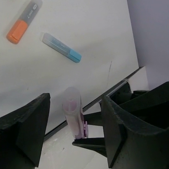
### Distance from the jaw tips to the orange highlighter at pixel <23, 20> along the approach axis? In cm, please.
20.6 cm

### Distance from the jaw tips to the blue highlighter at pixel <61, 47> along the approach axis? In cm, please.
22.3 cm

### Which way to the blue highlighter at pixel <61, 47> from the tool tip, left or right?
left

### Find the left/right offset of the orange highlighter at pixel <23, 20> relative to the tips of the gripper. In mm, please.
left 107 mm

